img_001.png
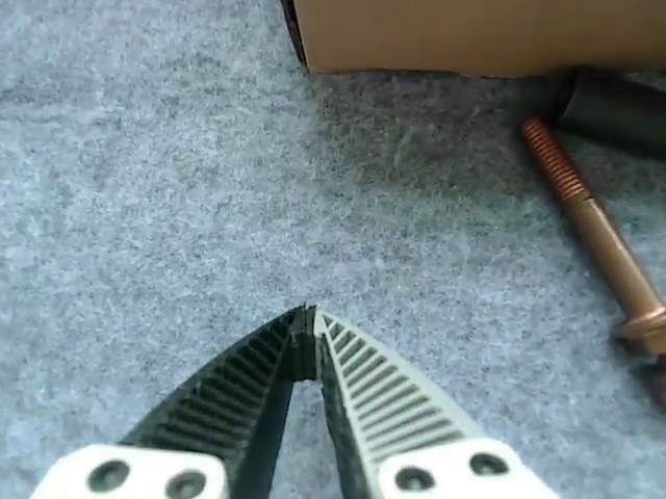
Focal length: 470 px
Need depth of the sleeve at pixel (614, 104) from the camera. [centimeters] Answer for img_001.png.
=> 12.7
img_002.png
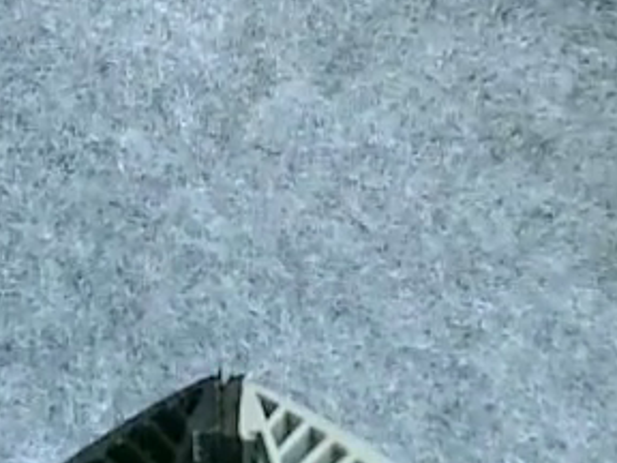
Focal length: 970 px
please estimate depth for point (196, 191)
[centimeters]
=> 15.4
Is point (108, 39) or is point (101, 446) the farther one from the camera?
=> point (108, 39)
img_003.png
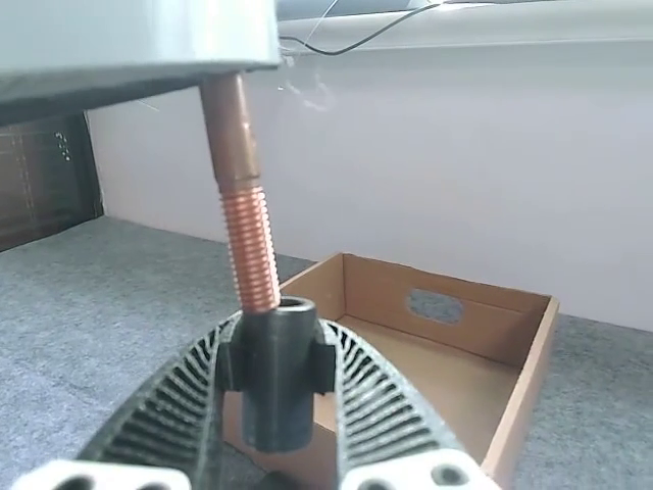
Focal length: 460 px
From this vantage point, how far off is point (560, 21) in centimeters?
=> 36.0
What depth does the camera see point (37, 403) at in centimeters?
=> 37.0
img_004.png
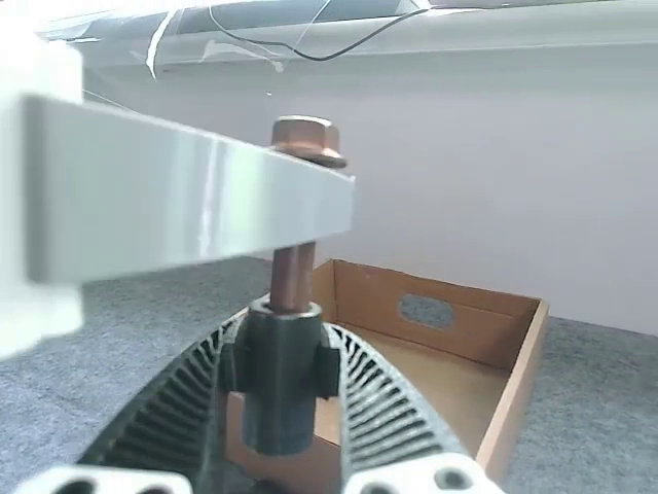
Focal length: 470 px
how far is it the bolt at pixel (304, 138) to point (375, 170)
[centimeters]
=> 40.8
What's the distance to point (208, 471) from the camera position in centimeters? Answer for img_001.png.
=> 7.0
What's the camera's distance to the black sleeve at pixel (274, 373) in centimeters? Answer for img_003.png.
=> 10.9
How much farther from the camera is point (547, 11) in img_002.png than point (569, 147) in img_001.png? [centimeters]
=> 2.2
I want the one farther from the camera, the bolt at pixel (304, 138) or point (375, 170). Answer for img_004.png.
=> point (375, 170)
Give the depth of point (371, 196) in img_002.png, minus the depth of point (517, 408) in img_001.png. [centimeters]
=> 2.5
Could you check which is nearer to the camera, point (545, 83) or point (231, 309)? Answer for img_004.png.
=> point (545, 83)
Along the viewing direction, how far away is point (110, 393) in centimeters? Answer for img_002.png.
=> 14.8
